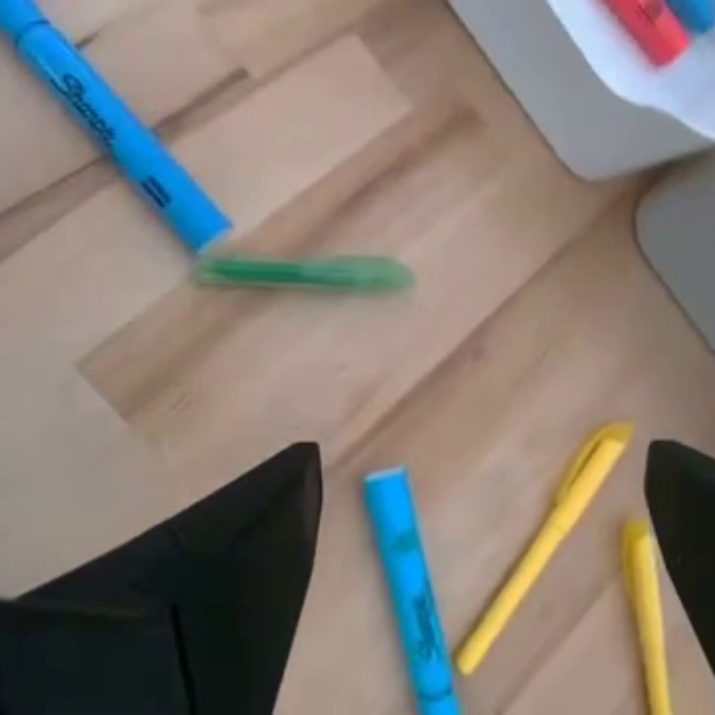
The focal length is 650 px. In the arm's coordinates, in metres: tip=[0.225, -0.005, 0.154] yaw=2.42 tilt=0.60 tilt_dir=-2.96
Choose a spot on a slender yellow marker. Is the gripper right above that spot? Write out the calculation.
Slender yellow marker: pixel (600, 453)
Where the gripper would land: (300, 453)
Error right in the image: about 0.138 m
Error up in the image: about -0.001 m
Image right, in the arm's axes = (cos(yaw), sin(yaw)) = (cos(2.42), sin(2.42)) = (-0.751, 0.661)
Image up, in the arm's axes = (-sin(yaw), cos(yaw)) = (-0.661, -0.751)
Move = error right * image right + error up * image up = 0.138 * (-0.751, 0.661) + (-0.001) * (-0.661, -0.751) = (-0.103, 0.092) m
Goal = tip + move = (0.225, -0.005) + (-0.103, 0.092) = (0.122, 0.087) m
Distance to move = sqrt((-0.103)^2 + 0.092^2) = 0.138 m
Lined up (within 0.02 m)? 0.138 >= 0.02, so no
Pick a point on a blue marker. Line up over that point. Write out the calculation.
Blue marker: pixel (120, 132)
Where the gripper would land: (300, 453)
Error right in the image: about -0.071 m
Error up in the image: about 0.113 m
Image right, in the arm's axes = (cos(yaw), sin(yaw)) = (cos(2.42), sin(2.42)) = (-0.751, 0.661)
Image up, in the arm's axes = (-sin(yaw), cos(yaw)) = (-0.661, -0.751)
Move = error right * image right + error up * image up = -0.071 * (-0.751, 0.661) + 0.113 * (-0.661, -0.751) = (-0.021, -0.132) m
Goal = tip + move = (0.225, -0.005) + (-0.021, -0.132) = (0.204, -0.137) m
Distance to move = sqrt((-0.021)^2 + (-0.132)^2) = 0.134 m
Lined up to begin with (within 0.02 m)? 0.134 >= 0.02, so no
